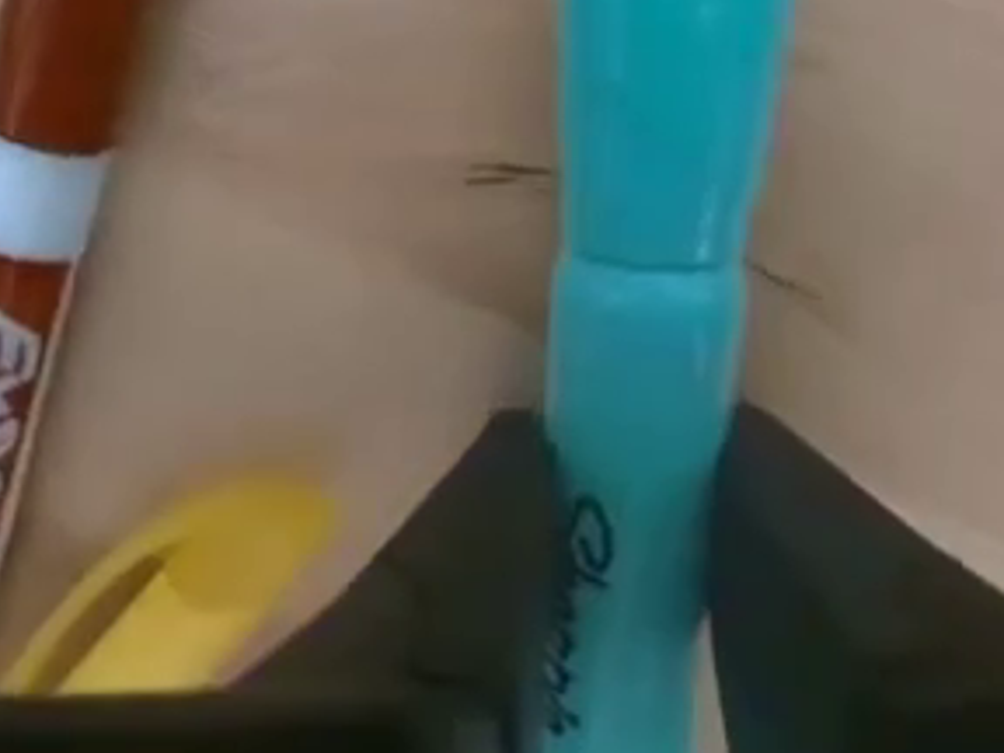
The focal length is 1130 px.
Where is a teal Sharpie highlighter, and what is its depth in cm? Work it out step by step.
Position in the image: (646, 263)
Edges: (545, 380), (737, 393)
Size in the image = sqrt((737 - 545)**2 + (393 - 380)**2) = 192 px
True size ~ 1.6 cm
Depth = focal length * true size / size in the image = 1130 * 1.6 / 192 = 9.4 cm
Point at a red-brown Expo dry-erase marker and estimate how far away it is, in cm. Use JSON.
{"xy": [47, 158], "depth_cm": 9.4}
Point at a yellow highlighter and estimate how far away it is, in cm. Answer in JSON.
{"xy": [186, 573], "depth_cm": 10.8}
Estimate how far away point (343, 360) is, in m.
0.108
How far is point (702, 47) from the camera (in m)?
0.083
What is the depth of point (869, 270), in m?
0.104
